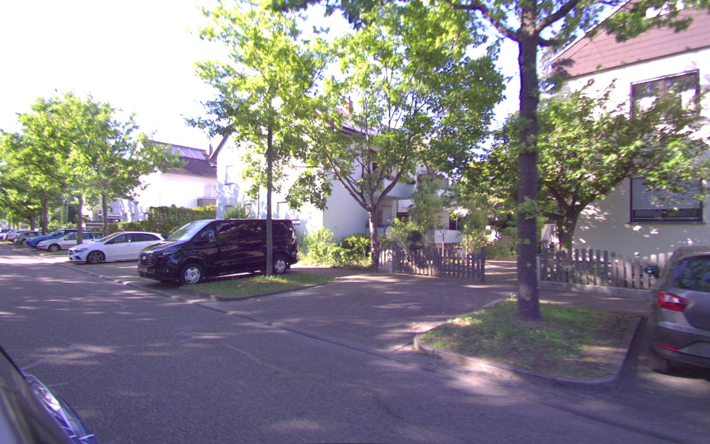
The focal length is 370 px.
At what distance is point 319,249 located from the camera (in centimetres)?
1527

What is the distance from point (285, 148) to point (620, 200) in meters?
10.3

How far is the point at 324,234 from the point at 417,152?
772 cm

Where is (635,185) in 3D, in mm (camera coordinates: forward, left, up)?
(10735, -8325, 1002)

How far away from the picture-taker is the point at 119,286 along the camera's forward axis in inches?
434

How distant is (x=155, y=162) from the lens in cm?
2096

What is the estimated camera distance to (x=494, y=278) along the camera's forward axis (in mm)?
11331

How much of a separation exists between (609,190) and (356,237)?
11808 millimetres

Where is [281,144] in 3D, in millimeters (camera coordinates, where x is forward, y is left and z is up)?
(11701, 2138, 2338)

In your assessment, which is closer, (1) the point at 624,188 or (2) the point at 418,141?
(1) the point at 624,188

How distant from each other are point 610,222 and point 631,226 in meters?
0.52

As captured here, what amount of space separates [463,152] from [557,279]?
4.45 metres

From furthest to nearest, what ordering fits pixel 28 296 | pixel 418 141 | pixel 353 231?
pixel 353 231, pixel 418 141, pixel 28 296

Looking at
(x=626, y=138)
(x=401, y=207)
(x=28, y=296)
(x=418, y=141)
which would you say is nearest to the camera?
(x=28, y=296)

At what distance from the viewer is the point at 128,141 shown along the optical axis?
21863mm

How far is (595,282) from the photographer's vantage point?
878cm

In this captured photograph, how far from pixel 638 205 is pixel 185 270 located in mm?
13059

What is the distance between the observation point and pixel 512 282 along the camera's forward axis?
1037 centimetres

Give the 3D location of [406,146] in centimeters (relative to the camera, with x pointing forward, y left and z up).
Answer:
(1248, -192, 243)

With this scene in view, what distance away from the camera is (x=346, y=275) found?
39.6ft

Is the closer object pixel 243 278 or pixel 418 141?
pixel 243 278

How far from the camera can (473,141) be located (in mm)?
12147
